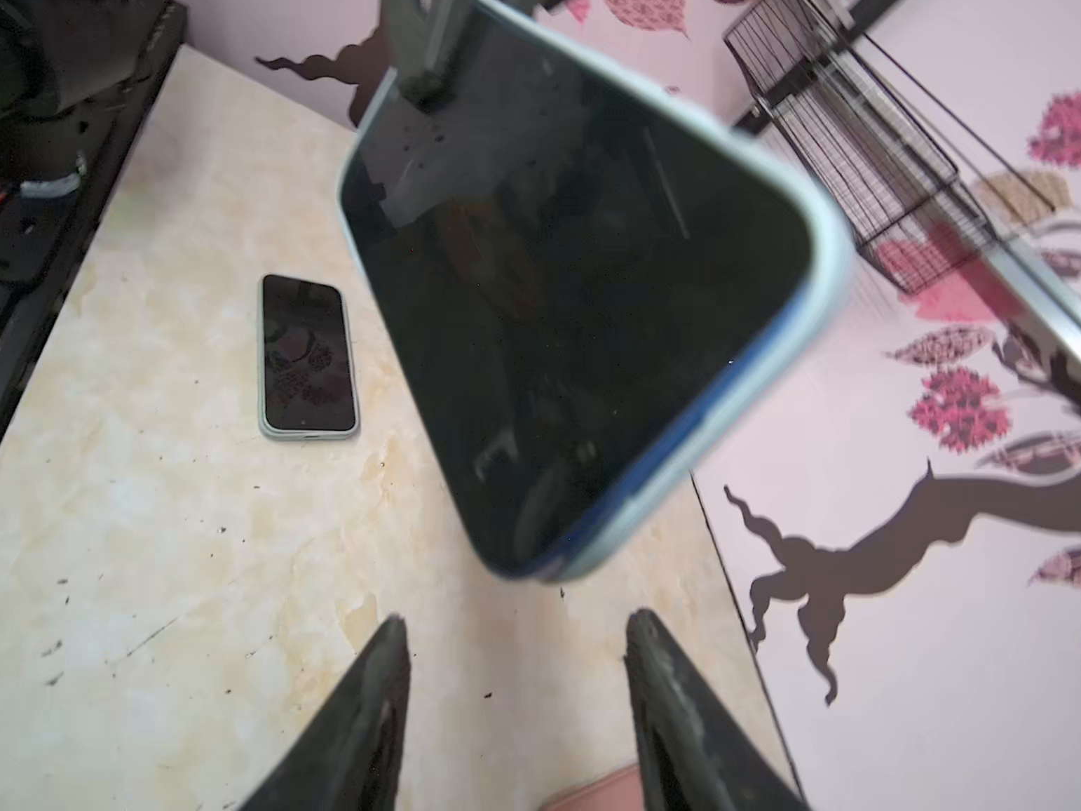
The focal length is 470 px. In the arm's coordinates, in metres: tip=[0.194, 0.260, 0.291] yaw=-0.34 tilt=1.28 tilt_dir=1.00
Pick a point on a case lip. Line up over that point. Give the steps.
Case lip: pixel (816, 259)
Spot straight below the gripper: (215, 759)
Error right in the picture ≈ -0.017 m (as if seen from straight overhead; perspective puts the point's pixel right of the landing spot)
Error up in the picture ≈ 0.019 m
Picture right, in the arm's axes = (cos(yaw), sin(yaw)) = (cos(-0.34), sin(-0.34)) = (0.943, -0.333)
Picture up, in the arm's axes = (-sin(yaw), cos(yaw)) = (0.333, 0.943)
Move = error right · picture right + error up · picture up = -0.017 · (0.943, -0.333) + 0.019 · (0.333, 0.943) = (-0.010, 0.024) m
Target = tip + move = (0.194, 0.260) + (-0.010, 0.024) = (0.184, 0.284) m
Length of the move = √((-0.010)² + 0.024²) = 0.026 m
Already lined up (within 0.02 m)? 0.026 ≥ 0.02, so no
